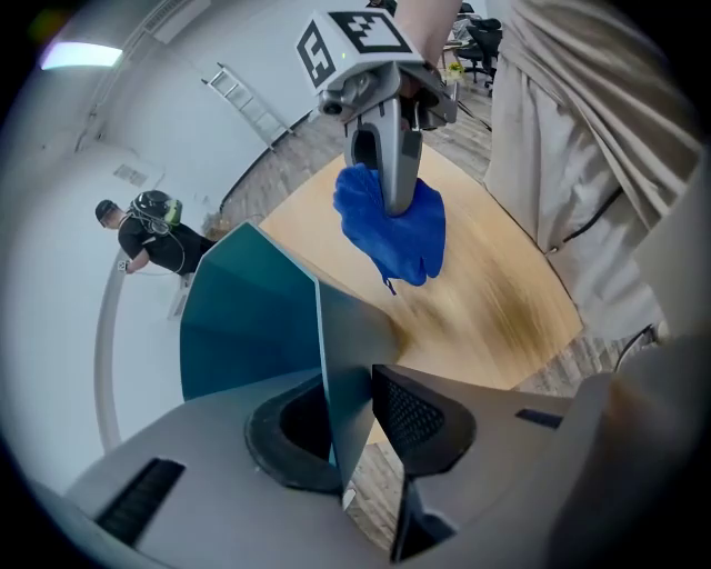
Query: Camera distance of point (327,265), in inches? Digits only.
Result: 17.4
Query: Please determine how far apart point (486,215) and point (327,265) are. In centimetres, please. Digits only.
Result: 40.9
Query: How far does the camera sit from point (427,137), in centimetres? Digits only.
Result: 129.7
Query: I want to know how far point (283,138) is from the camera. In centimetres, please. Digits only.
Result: 265.7
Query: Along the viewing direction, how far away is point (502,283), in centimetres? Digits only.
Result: 27.2
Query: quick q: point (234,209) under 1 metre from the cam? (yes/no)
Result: No.
